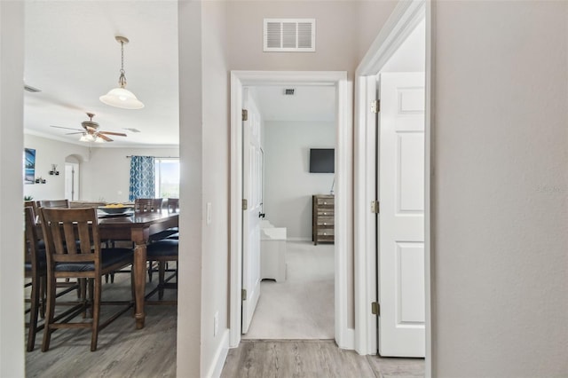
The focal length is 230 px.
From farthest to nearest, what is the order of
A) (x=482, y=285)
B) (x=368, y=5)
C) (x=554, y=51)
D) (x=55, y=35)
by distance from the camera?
(x=55, y=35) → (x=368, y=5) → (x=482, y=285) → (x=554, y=51)

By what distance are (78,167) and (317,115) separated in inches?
313

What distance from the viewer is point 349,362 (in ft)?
5.21

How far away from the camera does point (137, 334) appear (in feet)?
6.15

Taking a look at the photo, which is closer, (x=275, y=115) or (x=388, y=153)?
(x=388, y=153)

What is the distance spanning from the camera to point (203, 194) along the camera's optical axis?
1211 mm

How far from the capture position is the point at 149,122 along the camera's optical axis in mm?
5262

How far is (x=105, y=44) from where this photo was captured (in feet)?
7.85

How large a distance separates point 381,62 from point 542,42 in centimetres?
105

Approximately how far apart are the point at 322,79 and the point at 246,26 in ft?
2.33

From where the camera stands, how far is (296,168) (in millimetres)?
5281

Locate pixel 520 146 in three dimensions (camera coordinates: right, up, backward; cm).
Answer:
(57, 10, -56)

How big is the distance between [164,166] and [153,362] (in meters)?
7.47

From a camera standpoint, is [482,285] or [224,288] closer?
[482,285]

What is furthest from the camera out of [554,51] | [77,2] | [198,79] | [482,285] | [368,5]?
[77,2]

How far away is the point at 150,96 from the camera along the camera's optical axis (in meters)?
3.81

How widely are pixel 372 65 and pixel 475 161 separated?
3.52ft

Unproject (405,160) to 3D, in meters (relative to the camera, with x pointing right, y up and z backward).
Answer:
(0.83, 0.20, -1.61)

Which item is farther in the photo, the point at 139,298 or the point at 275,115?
the point at 275,115

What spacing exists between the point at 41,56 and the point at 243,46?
8.22 ft

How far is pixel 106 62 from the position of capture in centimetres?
275

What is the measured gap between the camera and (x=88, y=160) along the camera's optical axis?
771cm

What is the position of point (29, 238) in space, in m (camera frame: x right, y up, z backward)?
(-1.83, -0.35, -1.69)
